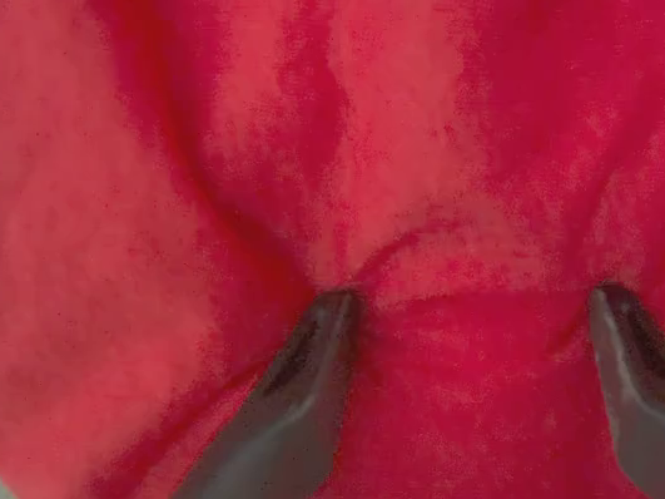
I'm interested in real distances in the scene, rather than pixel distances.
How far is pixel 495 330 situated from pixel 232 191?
4.6 centimetres

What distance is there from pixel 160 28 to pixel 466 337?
0.066 meters

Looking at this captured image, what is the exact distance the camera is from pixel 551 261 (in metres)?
0.089

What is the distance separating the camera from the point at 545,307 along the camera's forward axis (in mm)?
92

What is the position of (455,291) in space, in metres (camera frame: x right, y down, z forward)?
(0.019, 0.007, 0.095)

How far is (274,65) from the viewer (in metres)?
0.095

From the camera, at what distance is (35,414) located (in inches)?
4.19

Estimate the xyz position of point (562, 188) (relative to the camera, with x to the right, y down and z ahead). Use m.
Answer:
(0.033, -0.009, 0.086)

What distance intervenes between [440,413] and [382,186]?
3.6 centimetres

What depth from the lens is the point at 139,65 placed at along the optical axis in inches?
3.92

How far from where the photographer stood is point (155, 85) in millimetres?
100

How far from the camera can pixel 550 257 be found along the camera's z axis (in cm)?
8.9

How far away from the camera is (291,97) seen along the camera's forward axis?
0.313 ft

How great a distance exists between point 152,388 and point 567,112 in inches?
2.90

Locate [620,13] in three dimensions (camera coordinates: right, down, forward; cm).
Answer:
(4.2, -3.5, 8.3)

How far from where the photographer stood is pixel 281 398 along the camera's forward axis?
8.2 centimetres
